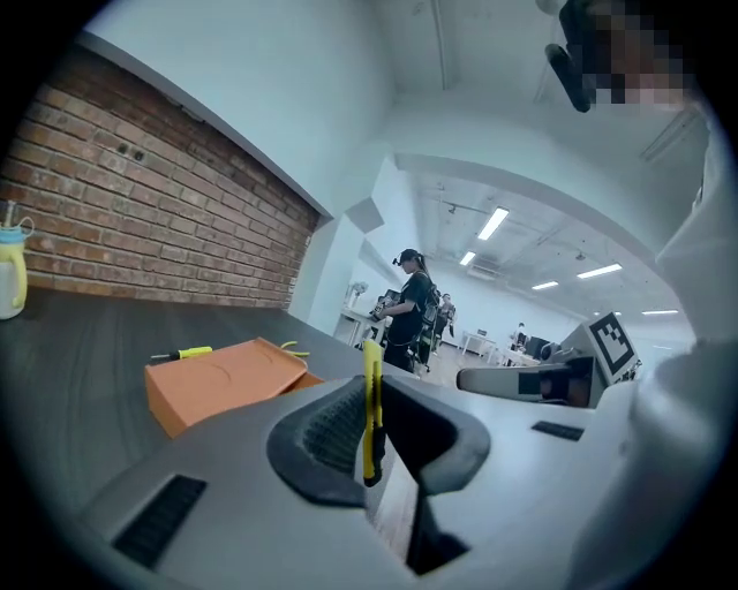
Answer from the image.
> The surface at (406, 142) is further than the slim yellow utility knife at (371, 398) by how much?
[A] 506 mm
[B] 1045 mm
B
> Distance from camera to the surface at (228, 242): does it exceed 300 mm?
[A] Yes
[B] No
A
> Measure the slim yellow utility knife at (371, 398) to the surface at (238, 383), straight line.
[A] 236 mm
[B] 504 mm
A
